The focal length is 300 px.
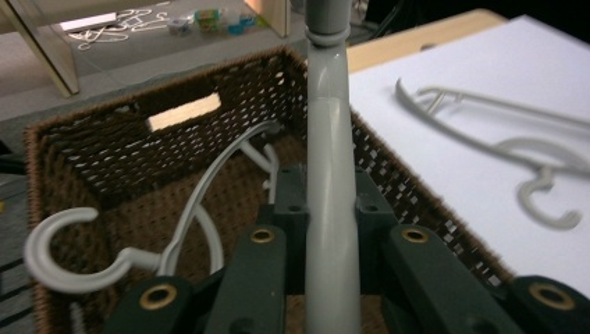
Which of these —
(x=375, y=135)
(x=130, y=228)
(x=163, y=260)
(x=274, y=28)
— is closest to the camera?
(x=163, y=260)

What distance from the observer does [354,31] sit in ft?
6.186

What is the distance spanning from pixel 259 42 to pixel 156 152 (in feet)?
5.474

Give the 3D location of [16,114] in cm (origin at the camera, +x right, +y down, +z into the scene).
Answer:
(-129.9, -24.3, 139.4)

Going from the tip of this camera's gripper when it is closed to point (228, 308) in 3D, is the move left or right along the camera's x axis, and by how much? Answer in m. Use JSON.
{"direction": "left", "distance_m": 0.021}

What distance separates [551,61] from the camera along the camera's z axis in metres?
0.556

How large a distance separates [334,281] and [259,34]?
79.66 inches

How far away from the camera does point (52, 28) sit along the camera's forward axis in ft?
5.207

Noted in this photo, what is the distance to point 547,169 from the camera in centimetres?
38.3

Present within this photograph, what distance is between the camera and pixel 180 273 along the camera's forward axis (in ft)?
0.973

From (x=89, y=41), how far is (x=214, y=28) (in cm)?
74.7

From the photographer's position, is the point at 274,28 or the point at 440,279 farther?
the point at 274,28

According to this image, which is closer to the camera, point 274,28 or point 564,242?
point 564,242

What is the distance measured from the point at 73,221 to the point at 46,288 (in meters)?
0.046

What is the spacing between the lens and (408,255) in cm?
6.5

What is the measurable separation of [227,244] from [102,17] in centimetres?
224.2

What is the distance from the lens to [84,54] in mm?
1708

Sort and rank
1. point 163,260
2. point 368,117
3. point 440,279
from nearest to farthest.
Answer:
point 440,279, point 163,260, point 368,117

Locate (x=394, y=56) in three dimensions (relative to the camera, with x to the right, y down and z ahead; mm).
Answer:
(192, -214, 582)

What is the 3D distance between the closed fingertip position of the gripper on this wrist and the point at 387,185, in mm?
164

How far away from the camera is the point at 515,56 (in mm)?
564

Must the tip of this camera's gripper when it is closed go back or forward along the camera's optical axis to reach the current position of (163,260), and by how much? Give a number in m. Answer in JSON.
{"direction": "forward", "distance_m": 0.119}

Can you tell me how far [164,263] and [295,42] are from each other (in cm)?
181.0

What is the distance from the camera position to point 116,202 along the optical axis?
34.3cm

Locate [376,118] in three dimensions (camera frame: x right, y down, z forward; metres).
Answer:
(0.120, -0.071, 0.448)

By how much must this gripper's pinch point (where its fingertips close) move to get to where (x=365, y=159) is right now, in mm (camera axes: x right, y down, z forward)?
(55, -14, 163)

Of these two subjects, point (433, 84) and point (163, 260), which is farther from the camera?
point (433, 84)
